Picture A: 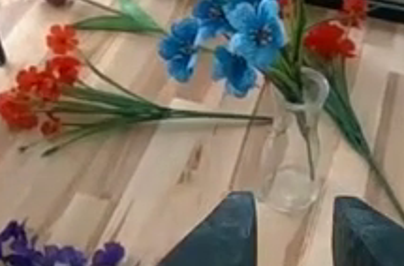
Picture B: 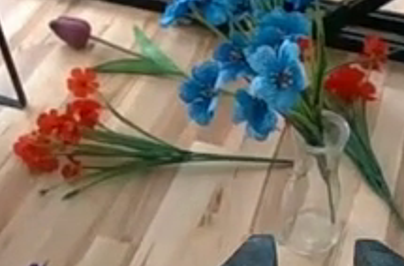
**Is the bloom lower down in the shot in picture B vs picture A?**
yes

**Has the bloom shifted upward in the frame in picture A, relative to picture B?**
yes

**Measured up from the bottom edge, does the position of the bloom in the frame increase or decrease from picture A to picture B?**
decrease

